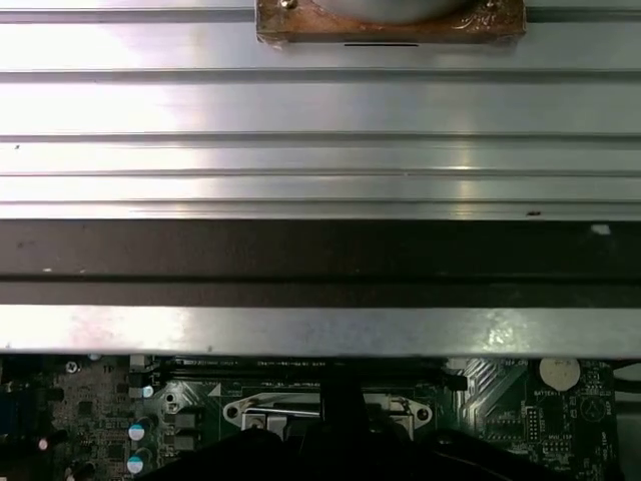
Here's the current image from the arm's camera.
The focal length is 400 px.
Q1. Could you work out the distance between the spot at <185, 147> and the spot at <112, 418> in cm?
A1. 15.3

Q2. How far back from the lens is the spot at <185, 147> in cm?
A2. 23.8

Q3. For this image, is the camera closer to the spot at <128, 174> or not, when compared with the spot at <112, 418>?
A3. no

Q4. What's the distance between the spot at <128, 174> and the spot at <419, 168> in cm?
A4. 17.4

